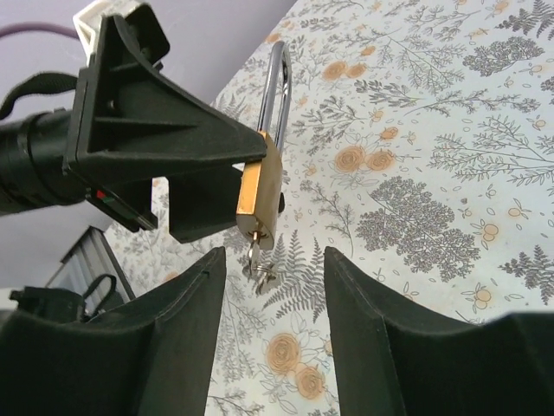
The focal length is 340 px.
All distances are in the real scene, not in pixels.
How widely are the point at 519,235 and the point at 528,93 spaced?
158 millimetres

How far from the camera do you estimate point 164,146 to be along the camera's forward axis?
0.533 feet

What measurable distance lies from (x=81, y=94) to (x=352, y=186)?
30.0cm

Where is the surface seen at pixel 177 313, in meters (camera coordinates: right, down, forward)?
(-0.023, 0.024, 0.079)

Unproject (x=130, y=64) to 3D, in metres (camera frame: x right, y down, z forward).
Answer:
(-0.076, -0.076, 0.175)

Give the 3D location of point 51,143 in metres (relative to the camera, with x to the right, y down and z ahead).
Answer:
(-0.128, -0.039, 0.190)

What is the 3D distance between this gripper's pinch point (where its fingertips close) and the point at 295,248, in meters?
0.25

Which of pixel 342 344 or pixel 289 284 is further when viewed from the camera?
pixel 289 284

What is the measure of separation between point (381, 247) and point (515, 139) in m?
0.16

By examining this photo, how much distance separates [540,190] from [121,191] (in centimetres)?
32.9

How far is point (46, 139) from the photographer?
191mm

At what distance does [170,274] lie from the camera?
0.50 metres

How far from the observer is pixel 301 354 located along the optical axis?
334 millimetres

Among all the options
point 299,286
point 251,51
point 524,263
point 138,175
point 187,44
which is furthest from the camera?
point 251,51

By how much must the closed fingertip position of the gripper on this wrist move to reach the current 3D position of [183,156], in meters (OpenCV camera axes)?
(-0.041, -0.044, 0.006)

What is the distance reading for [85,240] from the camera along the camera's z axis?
0.69 m

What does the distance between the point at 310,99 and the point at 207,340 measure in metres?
0.47

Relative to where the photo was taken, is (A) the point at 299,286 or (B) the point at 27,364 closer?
(B) the point at 27,364

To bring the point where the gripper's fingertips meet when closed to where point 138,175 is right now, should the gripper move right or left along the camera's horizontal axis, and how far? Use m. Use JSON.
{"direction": "left", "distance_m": 0.064}

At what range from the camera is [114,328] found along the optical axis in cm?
6.2

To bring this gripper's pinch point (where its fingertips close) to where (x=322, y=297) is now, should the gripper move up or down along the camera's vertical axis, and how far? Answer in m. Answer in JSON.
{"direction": "down", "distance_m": 0.069}

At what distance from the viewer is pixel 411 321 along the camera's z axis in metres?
0.07

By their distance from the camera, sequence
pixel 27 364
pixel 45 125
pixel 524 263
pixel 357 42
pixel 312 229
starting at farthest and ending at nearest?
pixel 357 42
pixel 312 229
pixel 524 263
pixel 45 125
pixel 27 364

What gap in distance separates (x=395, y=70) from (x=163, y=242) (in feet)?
1.40

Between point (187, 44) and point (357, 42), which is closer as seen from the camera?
point (357, 42)

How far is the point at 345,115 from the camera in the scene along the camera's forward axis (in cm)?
46.2

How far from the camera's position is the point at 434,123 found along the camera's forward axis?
380mm
